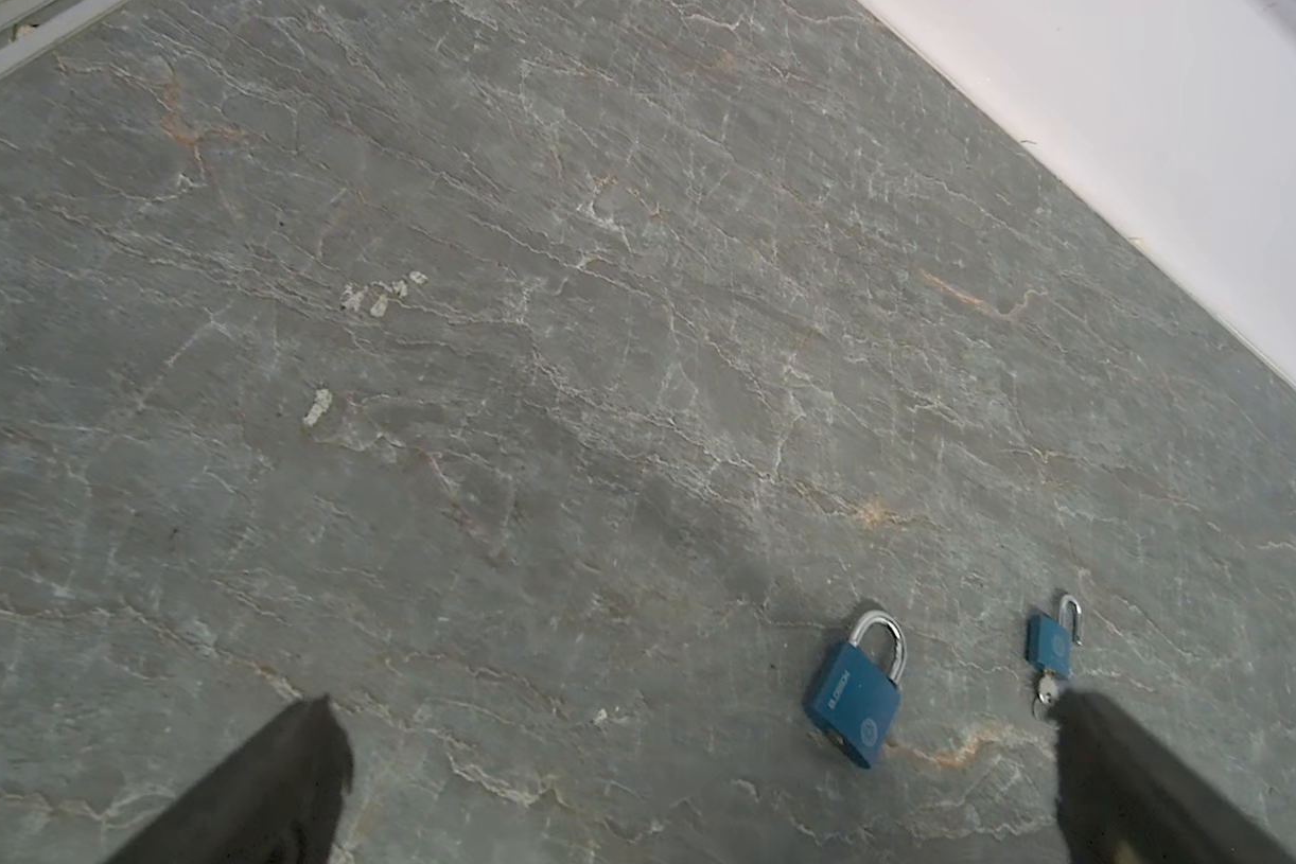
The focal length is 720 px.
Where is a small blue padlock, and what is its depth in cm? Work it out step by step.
Position in the image: (856, 698)
Edges: (827, 664), (899, 704)
Apparent span = sqrt((899 - 827)**2 + (704 - 664)**2) = 82 px
Actual span ~ 3.9 cm
Distance from the camera = focal length * actual span / apparent span = 720 * 3.9 / 82 = 34.2 cm
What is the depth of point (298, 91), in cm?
33.2
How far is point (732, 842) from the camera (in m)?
0.291
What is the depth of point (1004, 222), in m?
0.542
